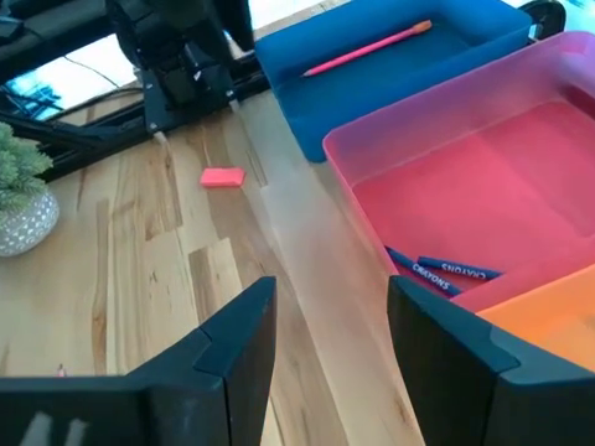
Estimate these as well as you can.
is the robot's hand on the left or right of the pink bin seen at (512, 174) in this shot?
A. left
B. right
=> A
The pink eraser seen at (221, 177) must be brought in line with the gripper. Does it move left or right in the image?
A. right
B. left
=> A
